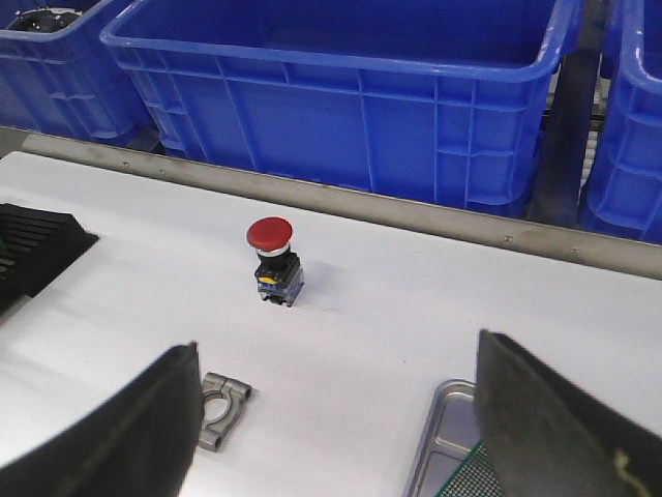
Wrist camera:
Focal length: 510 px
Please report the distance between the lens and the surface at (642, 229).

Somewhere near 16.7 inches.

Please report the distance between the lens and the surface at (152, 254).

Somewhere near 20.9 inches.

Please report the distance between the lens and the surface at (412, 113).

Somewhere near 16.8 inches.

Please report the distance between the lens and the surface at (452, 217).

Somewhere near 19.3 inches.

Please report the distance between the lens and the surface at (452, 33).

Somewhere near 26.5 inches.

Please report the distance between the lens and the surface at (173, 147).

Somewhere near 23.5 inches.

